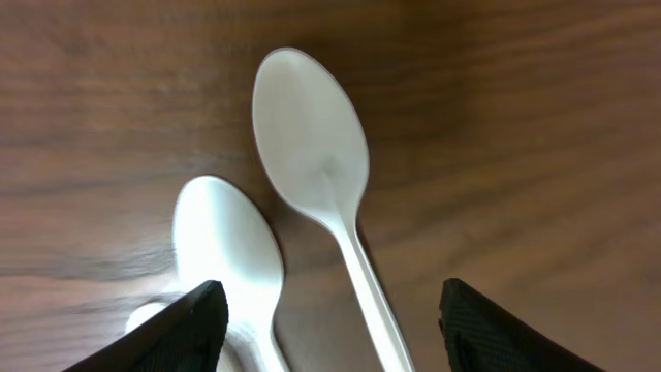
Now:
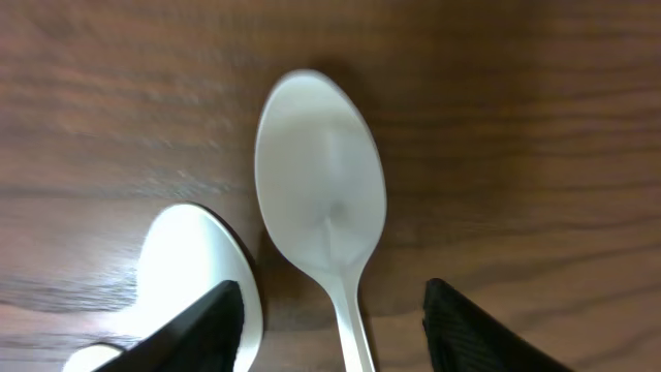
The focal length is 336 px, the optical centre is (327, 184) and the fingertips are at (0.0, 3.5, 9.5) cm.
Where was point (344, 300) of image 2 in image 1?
[345, 235]
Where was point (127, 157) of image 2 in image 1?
[149, 144]
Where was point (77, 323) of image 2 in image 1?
[132, 287]
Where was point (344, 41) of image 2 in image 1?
[313, 19]
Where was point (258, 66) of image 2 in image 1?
[243, 52]
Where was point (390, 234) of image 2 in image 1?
[376, 176]
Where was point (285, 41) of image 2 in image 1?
[263, 27]
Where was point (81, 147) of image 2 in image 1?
[109, 142]
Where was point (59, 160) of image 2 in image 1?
[94, 155]
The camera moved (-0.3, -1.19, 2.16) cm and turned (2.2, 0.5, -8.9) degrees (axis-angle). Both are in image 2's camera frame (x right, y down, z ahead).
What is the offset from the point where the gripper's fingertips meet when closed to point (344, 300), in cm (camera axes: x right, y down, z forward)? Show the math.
Match in image 1: (345, 235)
Lens distortion: small
Corrected for the turn = (345, 235) rotated by (-2.2, -0.5, 8.9) degrees = (333, 250)
Disparity in y = 250 − 300 = -50 px
Pixels from centre = 250 − 184 = 66 px
Depth = (focal length × move down − pixels from centre × move ahead) ÷ disparity = (336 × (-1.19) − 66 × 2.16) ÷ (-50) = (-399.84 − 142.56) ÷ (-50) = -542.4 ÷ (-50) = 10.8 cm
Right of the camera = (x − centre x) × depth ÷ focal length = (344 − 327) × 10.8 ÷ 336 = 0.5 cm
Down from the camera = (y − centre y) × depth ÷ focal length = (300 − 184) × 10.8 ÷ 336 = 3.7 cm
Offset = (right, down, depth) − fingertips = (0.5, 3.7, 10.8) − (0.0, 3.5, 9.5) = (0.5, 0.2, 1.3) cm
Is that point where the fingertips would close? maybe
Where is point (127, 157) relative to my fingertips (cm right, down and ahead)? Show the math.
Match in image 1: (149, 144)
Lens distortion: small
Corrected for the turn = (149, 144) rotated by (-2.2, -0.5, 8.9) degrees = (154, 130)
Disparity in x = 154 − 127 = 27 px
Pixels from centre = 154 − 327 = -173 px
Depth = (focal length × move right − pixels from centre × move ahead) ÷ disparity = (336 × (-0.3) − (-173) × 2.16) ÷ 27 = (-100.8 − (-373.68)) ÷ 27 = 272.88 ÷ 27 = 10.1 cm
Right of the camera = (x − centre x) × depth ÷ focal length = (127 − 327) × 10.1 ÷ 336 = -6.0 cm
Down from the camera = (y − centre y) × depth ÷ focal length = (157 − 184) × 10.1 ÷ 336 = -0.8 cm
Offset = (right, down, depth) − fingertips = (-6.0, -0.8, 10.1) − (0.0, 3.5, 9.5) = (-6.0, -4.3, 0.6) cm
Is that point where the fingertips would close? no
